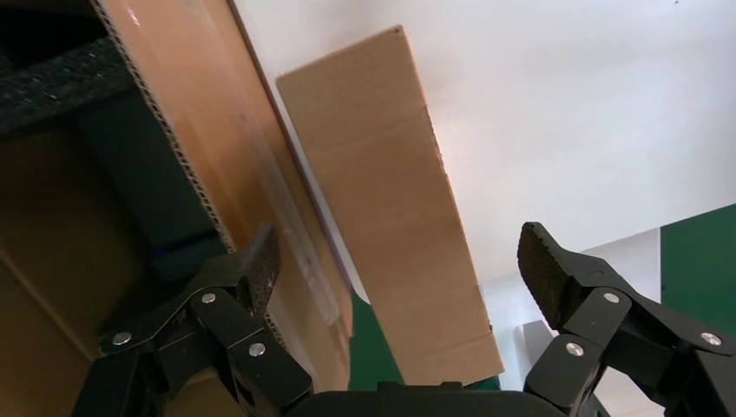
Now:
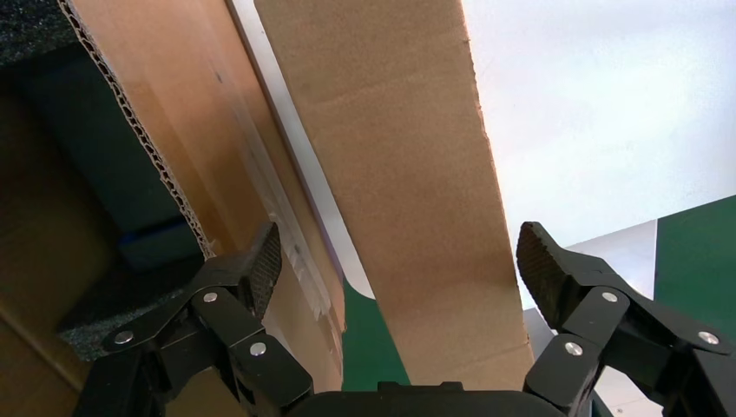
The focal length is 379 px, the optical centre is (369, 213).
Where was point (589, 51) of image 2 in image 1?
[565, 78]
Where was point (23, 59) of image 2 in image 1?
[83, 104]
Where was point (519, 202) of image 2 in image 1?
[510, 214]
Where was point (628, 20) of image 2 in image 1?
[598, 50]
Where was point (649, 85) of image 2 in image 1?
[623, 106]
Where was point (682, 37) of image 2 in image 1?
[649, 64]
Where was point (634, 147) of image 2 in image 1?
[615, 161]
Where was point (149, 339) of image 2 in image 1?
on the gripper
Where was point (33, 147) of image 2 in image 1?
[80, 174]
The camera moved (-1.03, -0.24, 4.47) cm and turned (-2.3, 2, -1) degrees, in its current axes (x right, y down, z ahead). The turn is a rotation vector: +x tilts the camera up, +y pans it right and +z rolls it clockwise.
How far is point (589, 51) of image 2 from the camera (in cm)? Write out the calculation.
Match in image 1: (565, 78)
Lens distortion: small
Without the rotation = (565, 78) rotated by (2.3, -2, 1) degrees = (554, 66)
Disparity in x = 554 − 589 = -35 px
Pixels from centre = 554 − 369 = 185 px
Depth = (focal length × move right − pixels from centre × move ahead) ÷ disparity = (379 × (-1.03) − 185 × 4.47) ÷ (-35) = (-390.37 − 826.95) ÷ (-35) = -1217.32 ÷ (-35) = 34.8 cm
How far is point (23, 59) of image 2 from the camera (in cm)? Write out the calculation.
Match in image 1: (83, 104)
Lens distortion: small
Without the rotation = (83, 104) rotated by (2.3, -2, 1) degrees = (60, 79)
Disparity in x = 60 − 23 = 37 px
Pixels from centre = 60 − 369 = -309 px
Depth = (focal length × move right − pixels from centre × move ahead) ÷ disparity = (379 × (-1.03) − (-309) × 4.47) ÷ 37 = (-390.37 − (-1381.23)) ÷ 37 = 990.86 ÷ 37 = 26.8 cm
